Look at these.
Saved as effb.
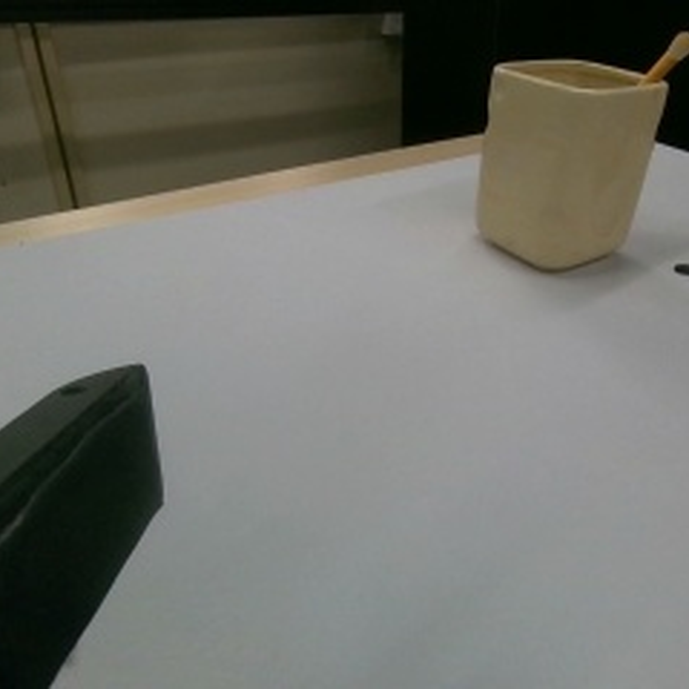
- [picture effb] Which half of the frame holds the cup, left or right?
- right
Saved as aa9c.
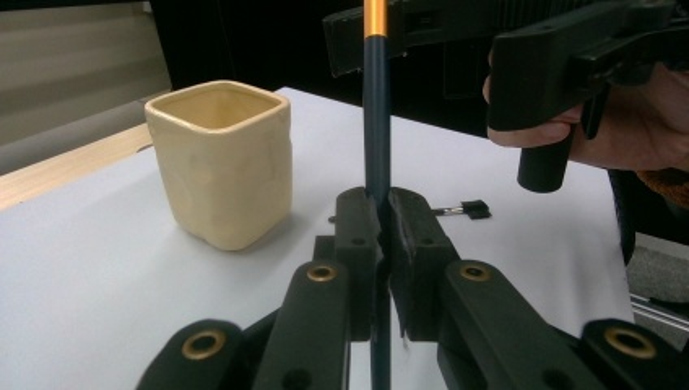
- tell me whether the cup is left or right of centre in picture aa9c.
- left
